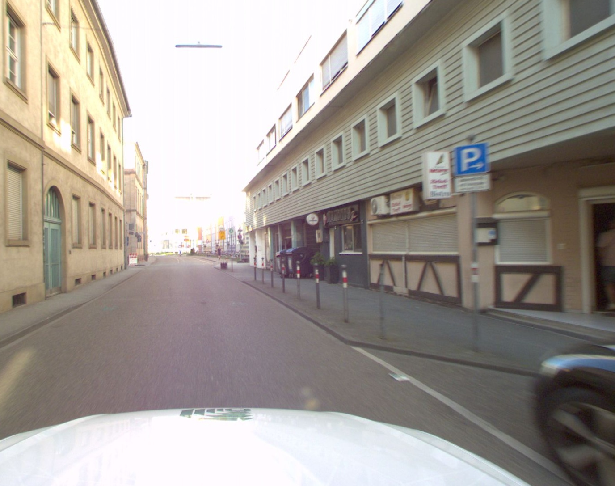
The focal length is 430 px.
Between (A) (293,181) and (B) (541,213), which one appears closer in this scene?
(B) (541,213)

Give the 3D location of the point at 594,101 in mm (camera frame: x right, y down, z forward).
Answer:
(3838, -1950, 7114)

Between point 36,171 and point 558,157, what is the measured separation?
13.0 metres

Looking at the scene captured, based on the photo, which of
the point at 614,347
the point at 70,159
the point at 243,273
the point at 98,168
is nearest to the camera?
the point at 614,347

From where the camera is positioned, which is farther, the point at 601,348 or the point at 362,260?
the point at 362,260

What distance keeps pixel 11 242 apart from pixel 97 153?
12258mm

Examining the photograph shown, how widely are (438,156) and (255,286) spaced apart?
913 centimetres

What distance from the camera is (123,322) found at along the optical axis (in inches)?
352

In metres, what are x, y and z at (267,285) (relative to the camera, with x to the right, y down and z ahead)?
(-1.74, 1.69, 17.40)

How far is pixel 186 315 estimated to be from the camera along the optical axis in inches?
383

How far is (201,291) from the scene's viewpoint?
15451 mm

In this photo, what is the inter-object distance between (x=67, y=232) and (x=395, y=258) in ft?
39.0

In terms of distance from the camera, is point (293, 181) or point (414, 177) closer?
point (414, 177)

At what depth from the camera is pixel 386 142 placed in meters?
12.7

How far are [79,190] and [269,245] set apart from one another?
1472 cm

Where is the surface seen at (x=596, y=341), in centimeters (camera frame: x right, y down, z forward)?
(185, 65, 340)

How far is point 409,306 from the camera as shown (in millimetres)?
11275

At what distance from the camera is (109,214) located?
81.7 feet

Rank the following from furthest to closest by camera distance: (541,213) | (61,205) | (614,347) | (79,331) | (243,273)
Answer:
1. (243,273)
2. (61,205)
3. (541,213)
4. (79,331)
5. (614,347)

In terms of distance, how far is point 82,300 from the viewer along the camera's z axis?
1282cm

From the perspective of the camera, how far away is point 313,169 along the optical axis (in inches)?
755

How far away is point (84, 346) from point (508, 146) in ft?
26.4

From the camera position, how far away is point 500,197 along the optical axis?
10153 mm
